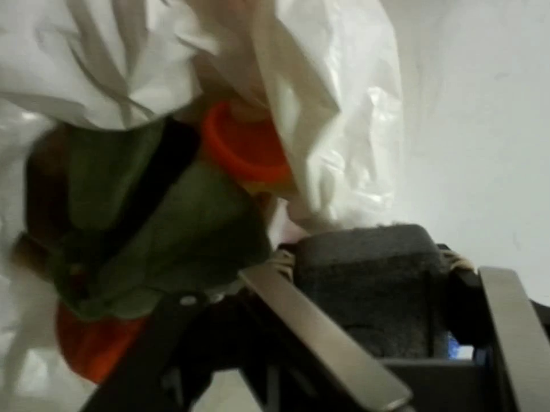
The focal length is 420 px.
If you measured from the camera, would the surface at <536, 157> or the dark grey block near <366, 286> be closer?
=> the dark grey block near <366, 286>
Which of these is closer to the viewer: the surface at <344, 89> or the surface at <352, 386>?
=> the surface at <352, 386>
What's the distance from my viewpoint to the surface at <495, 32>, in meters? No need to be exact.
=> about 0.18 m
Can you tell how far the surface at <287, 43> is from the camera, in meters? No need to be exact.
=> about 0.13 m
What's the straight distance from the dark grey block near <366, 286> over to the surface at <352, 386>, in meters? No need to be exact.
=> about 0.06 m
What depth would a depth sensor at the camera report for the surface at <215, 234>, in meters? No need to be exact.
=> about 0.17 m
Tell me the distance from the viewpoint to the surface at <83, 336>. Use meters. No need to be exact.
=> about 0.19 m
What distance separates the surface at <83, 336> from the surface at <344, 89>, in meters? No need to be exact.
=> about 0.15 m
